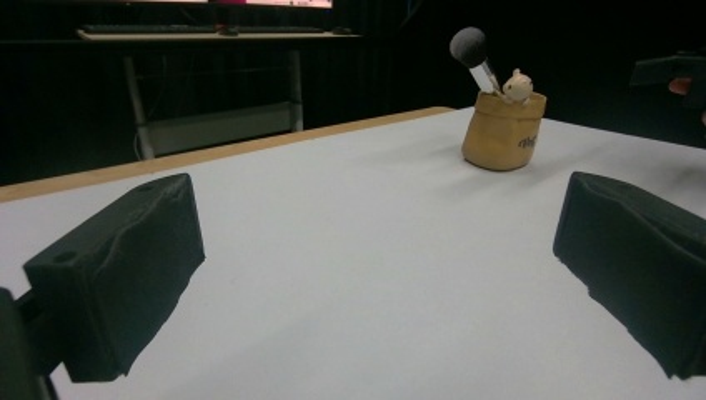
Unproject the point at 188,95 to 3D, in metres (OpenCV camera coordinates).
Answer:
(-0.845, -0.537, 1.851)

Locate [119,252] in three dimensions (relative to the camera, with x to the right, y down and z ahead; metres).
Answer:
(-0.040, 0.009, 0.062)

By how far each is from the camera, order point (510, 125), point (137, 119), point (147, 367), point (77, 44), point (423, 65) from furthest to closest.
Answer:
point (137, 119), point (423, 65), point (77, 44), point (510, 125), point (147, 367)

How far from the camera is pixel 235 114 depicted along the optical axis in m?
1.781

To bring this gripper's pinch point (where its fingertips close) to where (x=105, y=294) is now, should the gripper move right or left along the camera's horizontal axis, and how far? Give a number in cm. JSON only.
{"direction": "left", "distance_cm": 5.0}

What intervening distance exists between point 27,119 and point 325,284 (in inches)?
71.81

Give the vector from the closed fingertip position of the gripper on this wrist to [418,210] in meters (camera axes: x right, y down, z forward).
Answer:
(0.048, 0.007, 0.207)

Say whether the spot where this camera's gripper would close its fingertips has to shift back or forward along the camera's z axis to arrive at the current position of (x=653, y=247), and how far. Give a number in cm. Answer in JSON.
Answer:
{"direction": "back", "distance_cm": 4.6}

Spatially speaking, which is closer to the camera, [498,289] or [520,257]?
[498,289]

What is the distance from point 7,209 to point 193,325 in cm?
23.1

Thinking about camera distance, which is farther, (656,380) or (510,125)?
(510,125)

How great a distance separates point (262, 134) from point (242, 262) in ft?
5.792

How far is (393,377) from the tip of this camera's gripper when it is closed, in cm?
9.8

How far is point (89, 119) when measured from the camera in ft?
5.266

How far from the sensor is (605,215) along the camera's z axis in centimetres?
7.4

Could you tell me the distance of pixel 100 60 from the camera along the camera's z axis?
1.540 m

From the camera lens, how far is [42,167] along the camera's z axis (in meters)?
1.539

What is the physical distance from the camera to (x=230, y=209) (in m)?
0.308

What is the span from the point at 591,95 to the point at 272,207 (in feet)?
2.448

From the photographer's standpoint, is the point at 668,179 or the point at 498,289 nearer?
the point at 498,289

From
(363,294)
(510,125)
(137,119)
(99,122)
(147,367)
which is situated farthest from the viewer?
(99,122)

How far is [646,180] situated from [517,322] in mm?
318

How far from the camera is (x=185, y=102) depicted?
1.855 metres

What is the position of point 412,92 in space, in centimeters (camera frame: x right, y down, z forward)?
(21.8, -40.0, 134.1)

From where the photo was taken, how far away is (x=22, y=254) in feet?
0.789

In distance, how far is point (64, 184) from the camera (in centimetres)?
38.1

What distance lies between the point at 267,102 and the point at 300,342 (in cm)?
210.3
